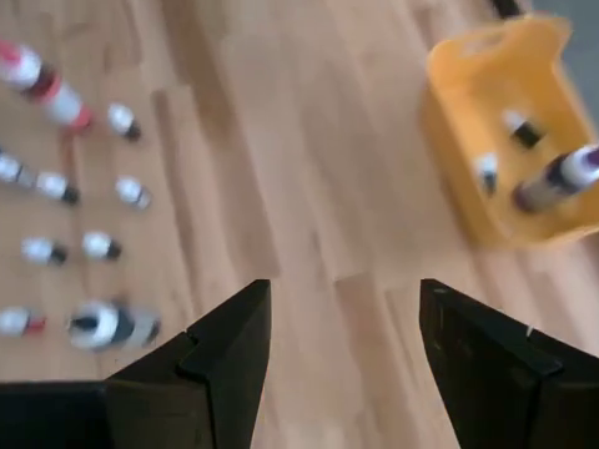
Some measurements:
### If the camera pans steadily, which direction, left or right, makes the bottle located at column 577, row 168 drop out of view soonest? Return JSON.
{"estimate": "left"}

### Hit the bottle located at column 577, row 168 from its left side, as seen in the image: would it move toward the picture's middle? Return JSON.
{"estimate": "no"}

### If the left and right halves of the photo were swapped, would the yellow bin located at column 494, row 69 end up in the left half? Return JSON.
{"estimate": "yes"}

